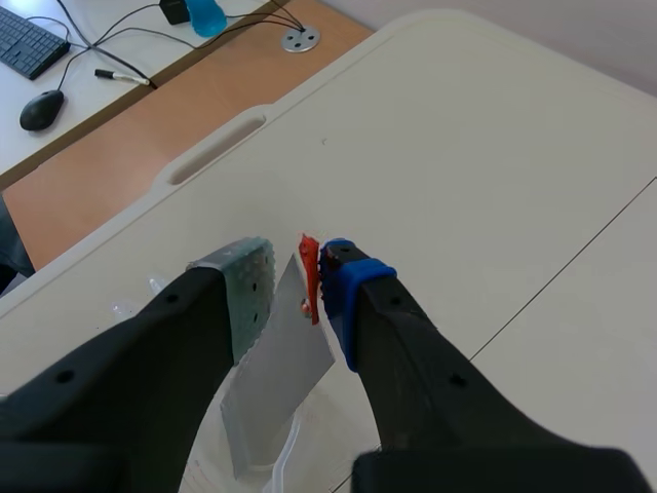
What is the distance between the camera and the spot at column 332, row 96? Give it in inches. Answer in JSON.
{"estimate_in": 14.4}
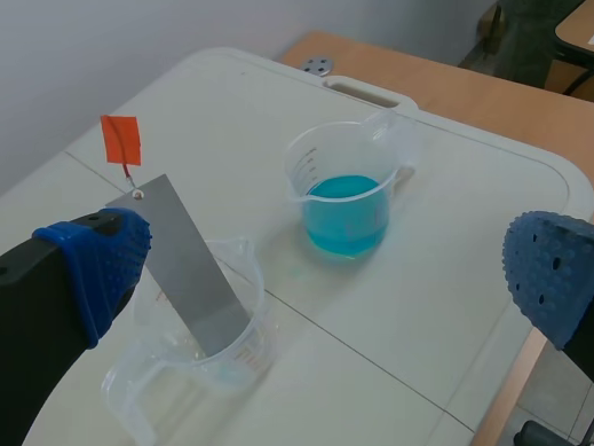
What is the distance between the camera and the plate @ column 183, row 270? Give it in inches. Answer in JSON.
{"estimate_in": 12.9}
